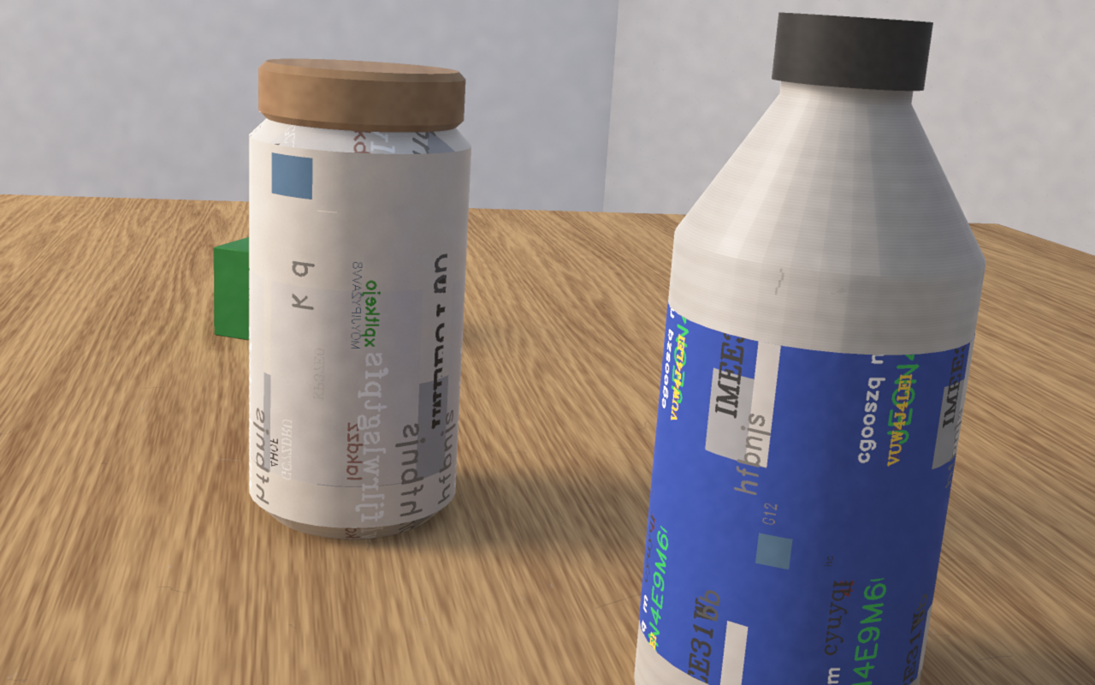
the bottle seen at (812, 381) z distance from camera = 23.2 centimetres
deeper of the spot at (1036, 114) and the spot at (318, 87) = The spot at (1036, 114)
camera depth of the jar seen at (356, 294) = 32.3 centimetres
